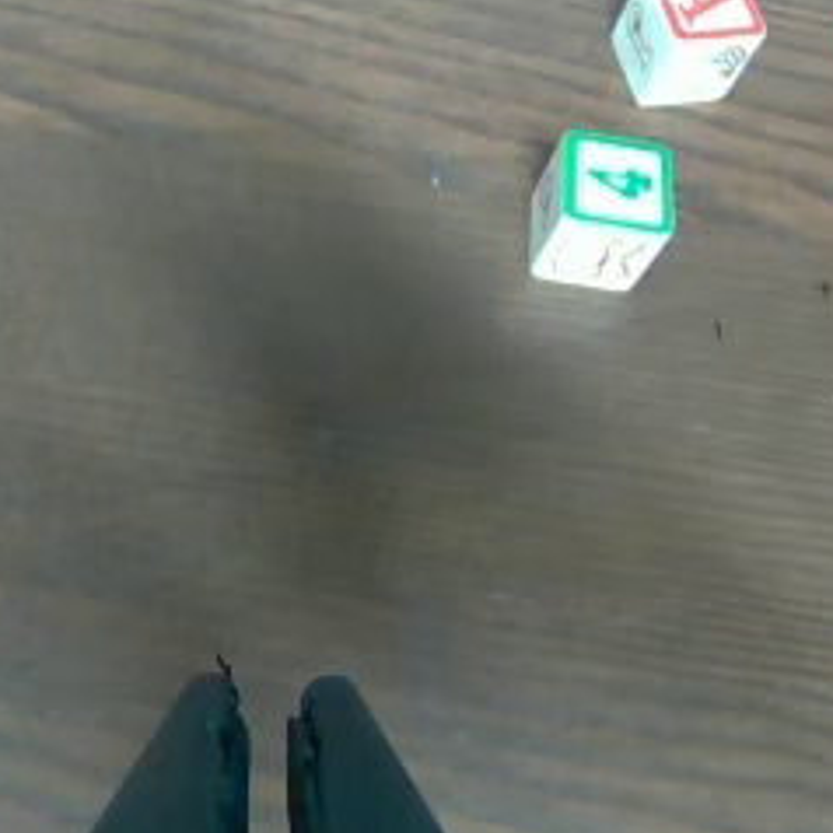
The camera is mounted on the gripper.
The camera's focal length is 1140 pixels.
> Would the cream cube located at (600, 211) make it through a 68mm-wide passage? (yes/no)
Yes
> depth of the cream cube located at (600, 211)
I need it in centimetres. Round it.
29cm
